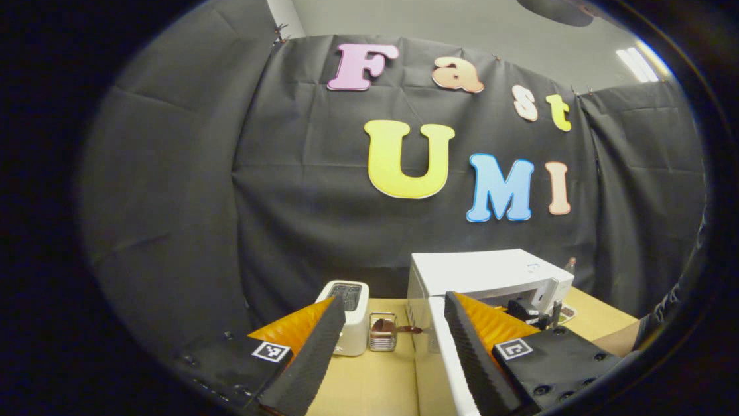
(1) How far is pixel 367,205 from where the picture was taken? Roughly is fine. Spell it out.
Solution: thirty-one inches
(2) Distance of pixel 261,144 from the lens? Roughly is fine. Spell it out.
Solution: twenty-nine inches
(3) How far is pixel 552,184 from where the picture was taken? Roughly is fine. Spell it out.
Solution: thirty-two inches
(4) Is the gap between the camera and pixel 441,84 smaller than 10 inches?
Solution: no
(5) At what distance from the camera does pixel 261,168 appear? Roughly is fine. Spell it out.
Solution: twenty-nine inches
